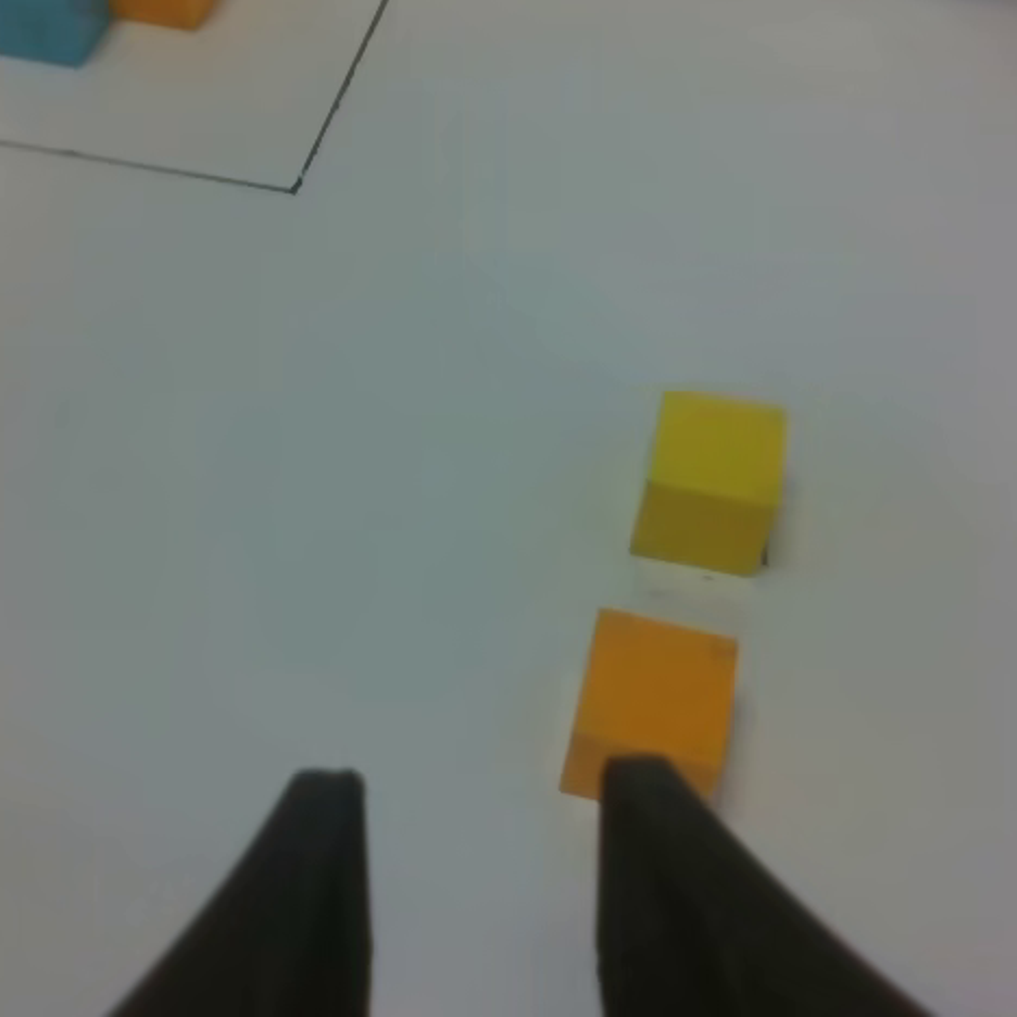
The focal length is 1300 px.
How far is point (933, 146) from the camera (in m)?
0.58
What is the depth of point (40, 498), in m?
0.45
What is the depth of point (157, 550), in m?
0.43
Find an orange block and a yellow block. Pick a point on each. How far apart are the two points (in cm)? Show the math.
Orange block: at (661, 681), depth ~ 36.2 cm
Yellow block: at (713, 490), depth ~ 40.2 cm
Difference in the image plane ~ 5.8 cm
Depth difference = 40.2 - 36.2 = 4.0 cm
Straight-line distance = sqrt(difference in the image plane**2 + depth difference**2) = sqrt(5.8**2 + 4.0**2) = 7.0 cm
